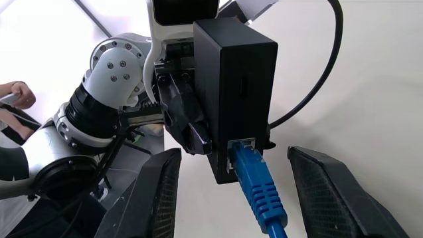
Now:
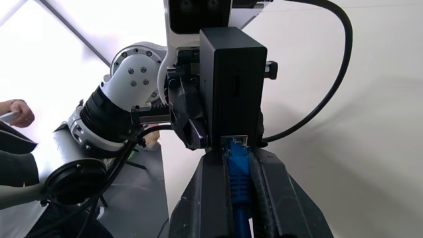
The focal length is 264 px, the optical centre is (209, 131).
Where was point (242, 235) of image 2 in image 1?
on the gripper
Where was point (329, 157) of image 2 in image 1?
hidden
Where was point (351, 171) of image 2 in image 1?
hidden
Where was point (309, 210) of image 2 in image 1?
on the gripper
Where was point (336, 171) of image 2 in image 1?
hidden
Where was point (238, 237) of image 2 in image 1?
on the gripper
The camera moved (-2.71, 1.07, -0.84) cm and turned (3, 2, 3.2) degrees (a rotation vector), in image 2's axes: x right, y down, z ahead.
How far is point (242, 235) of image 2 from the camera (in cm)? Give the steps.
Match in image 1: it moves with the camera, so can't triangulate
Depth by eye ≈ 7.4 cm
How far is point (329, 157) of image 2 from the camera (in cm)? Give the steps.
Match in image 1: hidden, so can't triangulate
Depth by eye ≈ 24.0 cm
